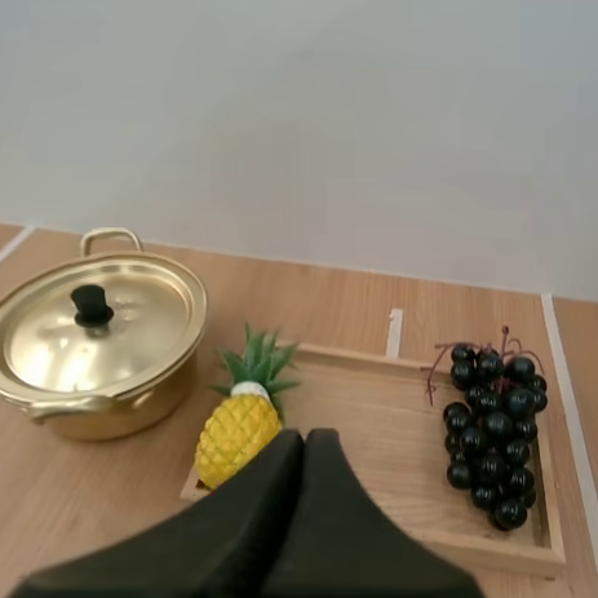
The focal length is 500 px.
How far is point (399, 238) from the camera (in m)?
0.542
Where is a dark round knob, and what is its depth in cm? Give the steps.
Position in the image: (94, 313)
Endpoints: (88, 284), (96, 326)
Span in the image = sqrt((96 - 88)^2 + (326 - 284)^2) = 43 px
Physical span: about 3.2 cm
Distance from the camera = focal length * physical span / span in the image = 500 * 3.2 / 43 = 37.2 cm
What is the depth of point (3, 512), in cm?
35.0
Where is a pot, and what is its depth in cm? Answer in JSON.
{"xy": [89, 348], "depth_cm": 36.8}
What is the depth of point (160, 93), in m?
0.468
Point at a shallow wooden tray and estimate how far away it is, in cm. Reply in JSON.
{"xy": [370, 397], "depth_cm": 43.4}
